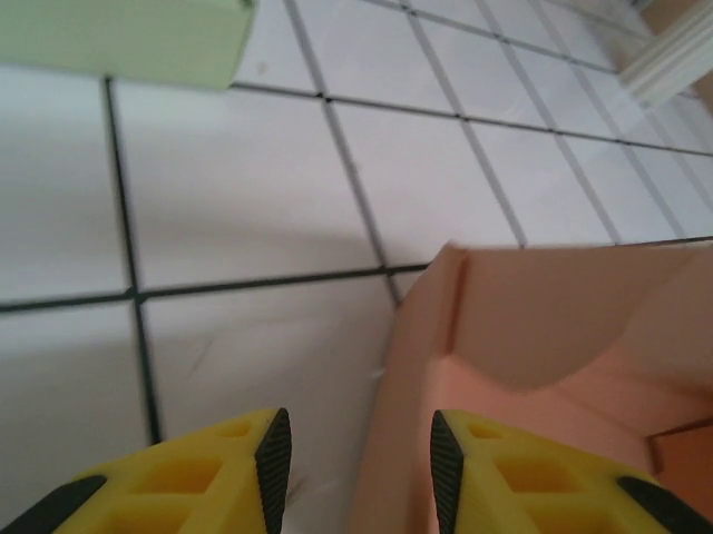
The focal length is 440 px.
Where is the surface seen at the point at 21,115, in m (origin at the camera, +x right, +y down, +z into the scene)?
(-0.114, -0.053, 0.150)

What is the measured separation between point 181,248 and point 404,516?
0.111 meters

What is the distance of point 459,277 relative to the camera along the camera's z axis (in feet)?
0.468

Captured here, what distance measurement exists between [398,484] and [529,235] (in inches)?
7.32

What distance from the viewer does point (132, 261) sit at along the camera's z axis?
5.70 inches

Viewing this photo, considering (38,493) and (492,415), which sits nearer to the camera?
(38,493)

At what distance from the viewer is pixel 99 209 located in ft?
0.485

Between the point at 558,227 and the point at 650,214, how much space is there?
0.129 m

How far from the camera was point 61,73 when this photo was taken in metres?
0.164

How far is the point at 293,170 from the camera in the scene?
195 mm

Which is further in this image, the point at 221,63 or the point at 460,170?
the point at 460,170

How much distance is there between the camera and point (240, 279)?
16.0 centimetres

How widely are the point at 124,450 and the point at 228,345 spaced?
4.2 cm

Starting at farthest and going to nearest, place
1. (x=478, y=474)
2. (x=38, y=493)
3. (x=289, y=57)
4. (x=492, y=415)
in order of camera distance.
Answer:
1. (x=289, y=57)
2. (x=492, y=415)
3. (x=38, y=493)
4. (x=478, y=474)

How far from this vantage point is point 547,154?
0.311m

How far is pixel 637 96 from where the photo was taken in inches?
17.89

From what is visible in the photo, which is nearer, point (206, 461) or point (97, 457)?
point (206, 461)

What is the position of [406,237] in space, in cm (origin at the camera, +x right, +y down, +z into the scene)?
(2.4, -1.5, 20.8)

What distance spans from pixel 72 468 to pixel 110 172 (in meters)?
0.097

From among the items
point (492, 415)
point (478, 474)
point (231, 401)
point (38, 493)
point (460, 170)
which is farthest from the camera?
point (460, 170)

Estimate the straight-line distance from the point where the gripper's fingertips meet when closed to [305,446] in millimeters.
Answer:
58

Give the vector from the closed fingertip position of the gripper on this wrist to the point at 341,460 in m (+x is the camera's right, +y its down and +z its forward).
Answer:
(-0.006, 0.030, 0.053)

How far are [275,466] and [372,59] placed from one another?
0.246 m

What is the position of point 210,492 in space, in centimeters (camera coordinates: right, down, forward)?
(-2.0, 3.1, 6.1)

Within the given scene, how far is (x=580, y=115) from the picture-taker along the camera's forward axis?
371 mm

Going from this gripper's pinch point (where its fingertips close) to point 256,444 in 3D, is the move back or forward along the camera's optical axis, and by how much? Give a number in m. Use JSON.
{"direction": "back", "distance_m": 0.020}

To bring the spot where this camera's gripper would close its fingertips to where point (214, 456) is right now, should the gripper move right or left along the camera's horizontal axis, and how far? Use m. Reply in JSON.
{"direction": "left", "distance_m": 0.024}
